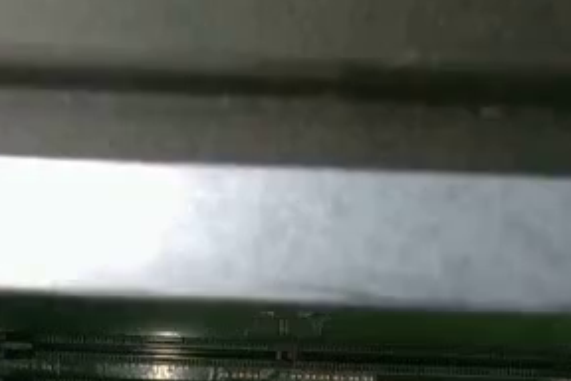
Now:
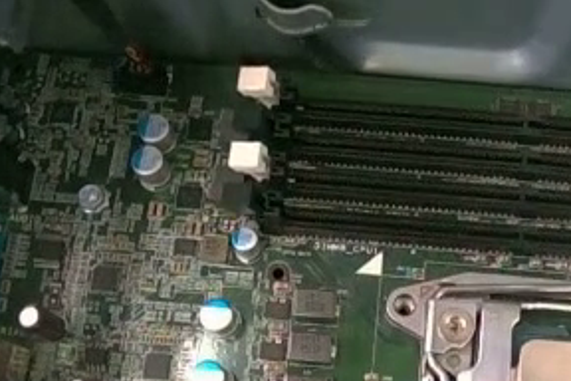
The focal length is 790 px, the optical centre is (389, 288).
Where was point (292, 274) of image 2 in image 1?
out of view
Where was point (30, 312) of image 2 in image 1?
out of view
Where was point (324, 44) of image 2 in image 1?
hidden
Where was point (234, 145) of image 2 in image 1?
out of view
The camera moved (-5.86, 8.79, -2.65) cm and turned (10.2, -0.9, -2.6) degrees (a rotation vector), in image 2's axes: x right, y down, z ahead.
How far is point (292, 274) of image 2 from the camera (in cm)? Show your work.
In image 1: out of view, so can't triangulate
Estimated depth ~ 19.7 cm
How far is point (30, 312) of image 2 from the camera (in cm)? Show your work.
In image 1: out of view, so can't triangulate
Estimated depth ~ 18.2 cm
